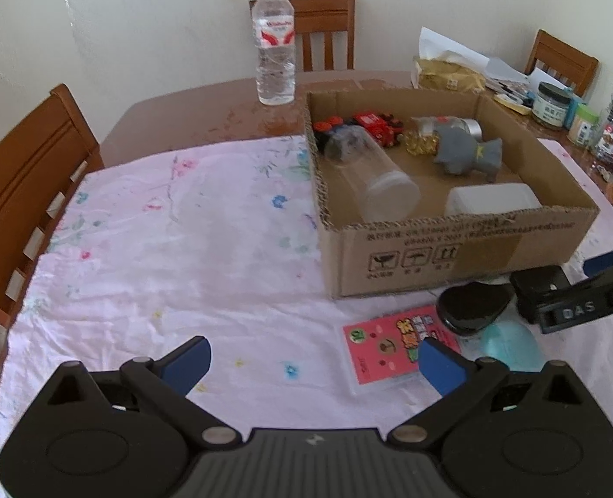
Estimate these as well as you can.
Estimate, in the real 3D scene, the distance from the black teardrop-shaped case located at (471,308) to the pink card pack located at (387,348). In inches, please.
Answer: Approx. 2.7 inches
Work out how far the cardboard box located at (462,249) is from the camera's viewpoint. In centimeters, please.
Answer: Approx. 21.3 centimeters
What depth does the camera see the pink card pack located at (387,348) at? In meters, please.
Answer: Approx. 0.207 meters
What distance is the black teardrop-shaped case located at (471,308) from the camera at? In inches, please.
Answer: Approx. 8.2 inches
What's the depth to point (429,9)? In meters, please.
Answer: Approx. 0.990 meters
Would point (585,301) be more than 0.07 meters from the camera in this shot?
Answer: Yes
